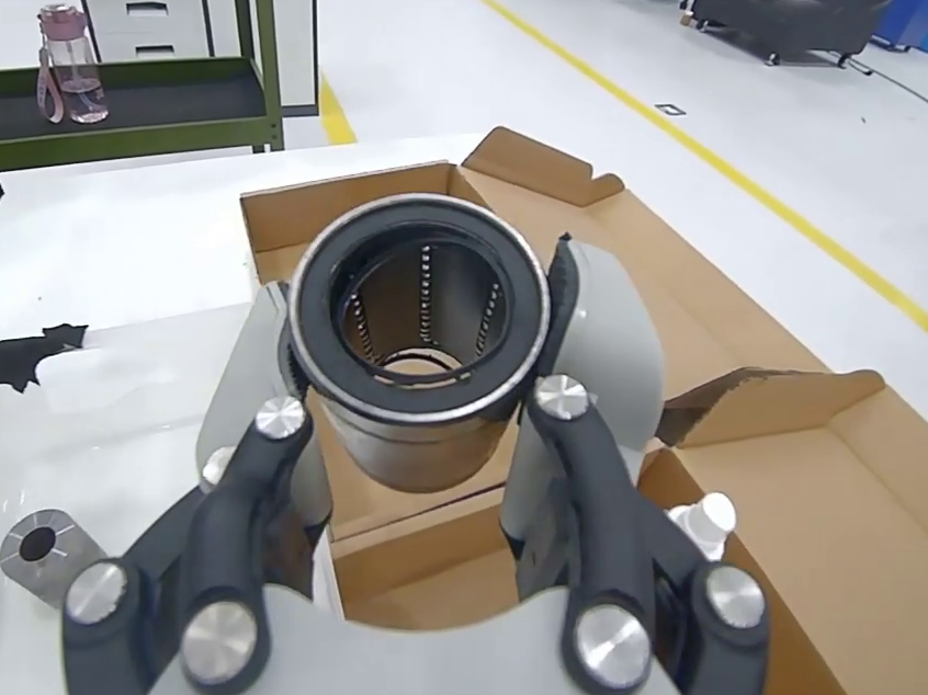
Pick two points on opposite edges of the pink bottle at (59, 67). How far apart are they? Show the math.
True size ≈ 10.7 cm
Endpoints: (39, 72), (96, 59)
Size in the image = √((96 - 39)² + (72 - 59)²) = 58 px
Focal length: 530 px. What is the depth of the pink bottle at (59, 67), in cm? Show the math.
Distance = focal length × true size / size in the image = 530 × 10.7 / 58 = 97.8 cm
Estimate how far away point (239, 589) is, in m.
0.063
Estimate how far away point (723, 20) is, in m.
3.455
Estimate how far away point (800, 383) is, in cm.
34.4
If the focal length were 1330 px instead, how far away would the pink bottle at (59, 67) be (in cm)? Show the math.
Distance = focal length × true size / size in the image = 1330 × 10.7 / 58 = 245.4 cm
